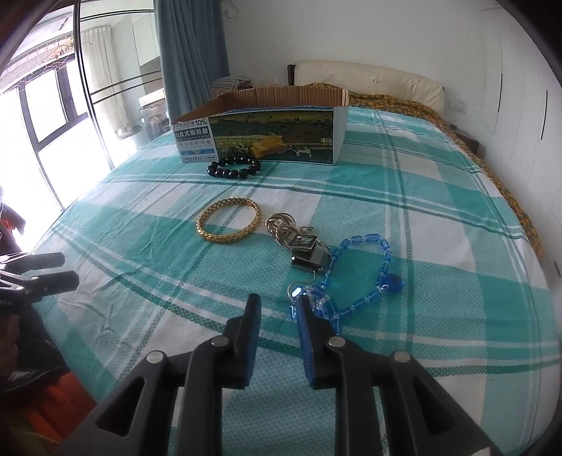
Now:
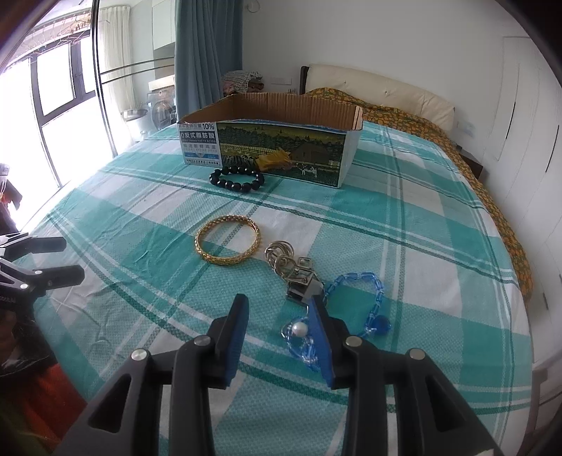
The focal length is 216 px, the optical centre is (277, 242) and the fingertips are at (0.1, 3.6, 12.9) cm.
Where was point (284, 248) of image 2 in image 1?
[285, 219]
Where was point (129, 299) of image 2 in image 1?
[134, 287]
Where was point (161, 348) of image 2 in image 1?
[166, 330]
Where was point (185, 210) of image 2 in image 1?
[185, 201]
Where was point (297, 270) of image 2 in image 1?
[300, 237]
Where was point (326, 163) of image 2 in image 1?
[319, 142]
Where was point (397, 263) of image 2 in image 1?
[401, 224]
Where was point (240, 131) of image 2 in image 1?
[232, 122]
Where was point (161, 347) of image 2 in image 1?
[165, 329]
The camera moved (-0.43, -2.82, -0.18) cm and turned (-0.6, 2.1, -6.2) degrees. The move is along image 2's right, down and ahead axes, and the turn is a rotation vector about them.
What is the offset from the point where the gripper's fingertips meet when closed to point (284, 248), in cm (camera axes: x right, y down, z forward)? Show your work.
In image 1: (285, 219)
Lens distortion: small
Without the rotation = (285, 219) rotated by (0.6, -2.1, 6.2) degrees = (280, 217)
Shift in y = 217 − 248 = -31 px
Pixels from centre = 217 − 242 = -25 px
Depth = (focal length × move down − pixels from centre × move ahead) ÷ shift = (216 × (-2.82) − (-25) × (-0.18)) ÷ (-31) = (-609.12 − 4.5) ÷ (-31) = -613.62 ÷ (-31) = 19.8 cm
Right of the camera = (x − centre x) × depth ÷ focal length = (284 − 277) × 19.8 ÷ 216 = 0.6 cm
Down from the camera = (y − centre y) × depth ÷ focal length = (248 − 242) × 19.8 ÷ 216 = 0.6 cm
From the fingertips = (right, down, depth) − fingertips = (0.6, 0.6, 19.8) − (0.1, 3.6, 12.9) = (0.5, -3.0, 6.9) cm
Between the fingers? no
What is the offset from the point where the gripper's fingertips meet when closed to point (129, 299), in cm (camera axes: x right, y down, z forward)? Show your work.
In image 1: (134, 287)
Lens distortion: too large to triangulate
Depth by eye ≈ 16.3 cm
Right of the camera ≈ -13.8 cm
Down from the camera ≈ 5.3 cm
From the fingertips = (right, down, depth) − fingertips = (-13.8, 5.3, 16.3) − (0.1, 3.6, 12.9) = (-13.9, 1.7, 3.4) cm
Between the fingers? no
